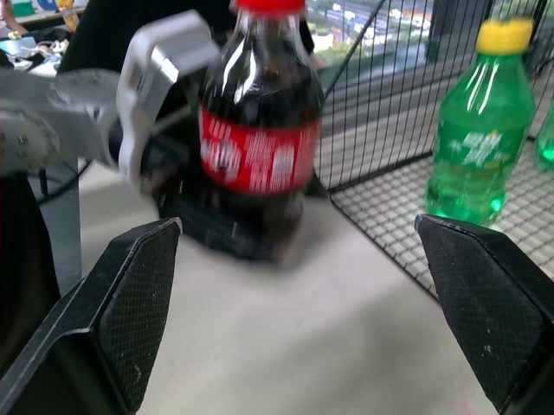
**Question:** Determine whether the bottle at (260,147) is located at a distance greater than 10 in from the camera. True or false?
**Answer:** false

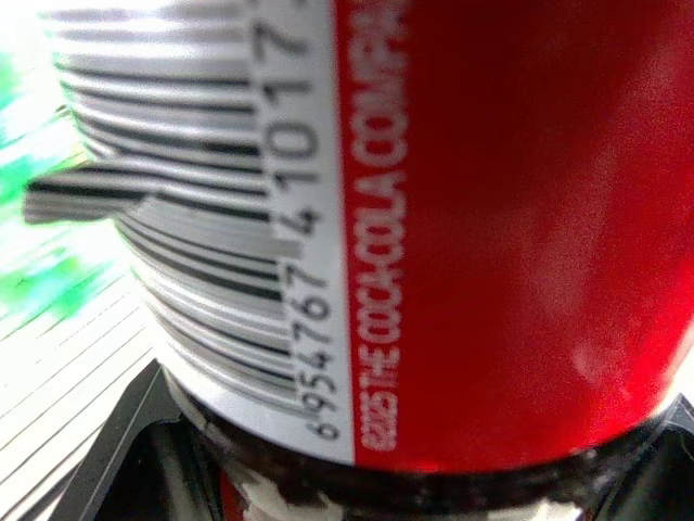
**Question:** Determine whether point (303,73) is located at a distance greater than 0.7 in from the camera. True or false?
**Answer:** true

